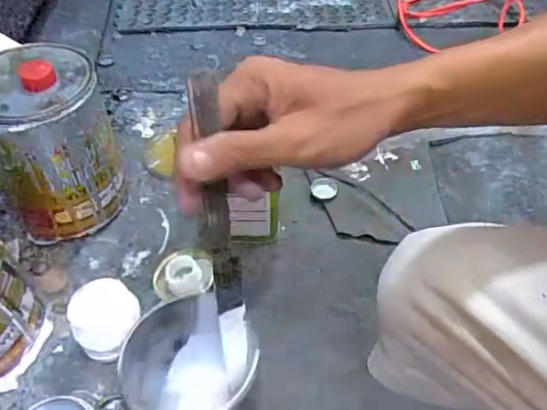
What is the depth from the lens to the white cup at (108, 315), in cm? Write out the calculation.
Edges: (104, 277), (104, 362)
Actual span parallel to the image plane: about 10.2 cm
Span in the image = 362 - 277 = 85 px
Focal length: about 520 px
Distance from the camera = focal length * actual span / span in the image = 520 * 10.2 / 85 = 62.4 cm
